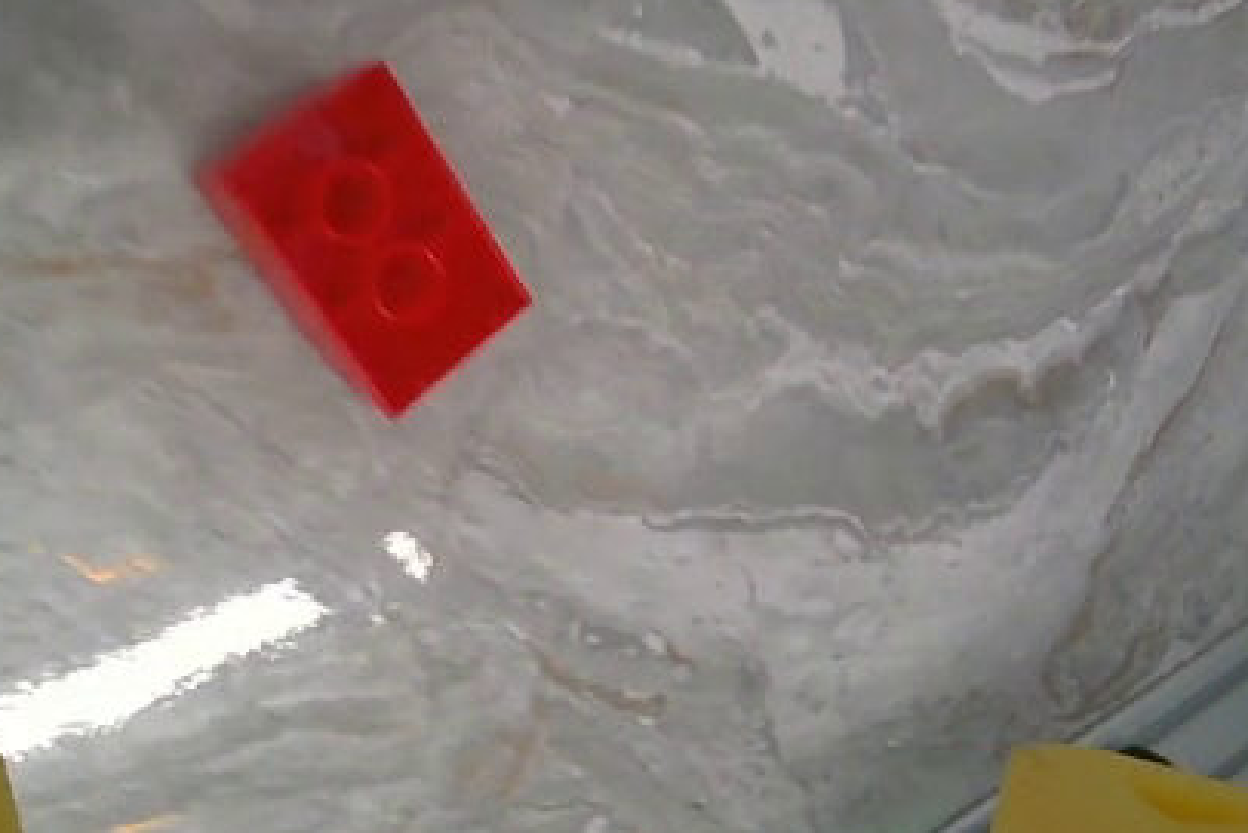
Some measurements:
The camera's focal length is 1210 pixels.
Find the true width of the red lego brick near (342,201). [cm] around 3.3cm
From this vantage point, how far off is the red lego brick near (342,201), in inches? around 7.3in
